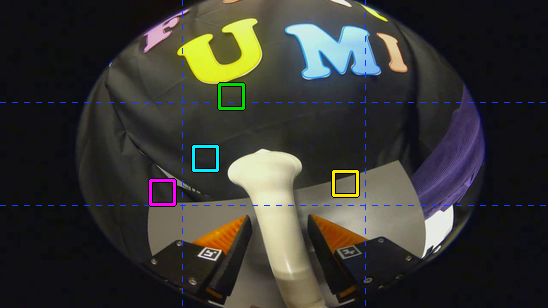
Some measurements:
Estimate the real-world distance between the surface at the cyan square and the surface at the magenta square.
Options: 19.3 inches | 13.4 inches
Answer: 13.4 inches
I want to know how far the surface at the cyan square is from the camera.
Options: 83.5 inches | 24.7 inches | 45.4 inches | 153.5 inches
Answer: 24.7 inches
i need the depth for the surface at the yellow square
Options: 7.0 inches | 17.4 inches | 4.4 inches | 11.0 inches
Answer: 7.0 inches
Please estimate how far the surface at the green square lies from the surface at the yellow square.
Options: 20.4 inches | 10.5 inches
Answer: 20.4 inches
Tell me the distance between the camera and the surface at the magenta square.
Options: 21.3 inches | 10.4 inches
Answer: 21.3 inches
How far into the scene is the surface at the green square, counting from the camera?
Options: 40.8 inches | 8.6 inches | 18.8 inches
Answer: 18.8 inches
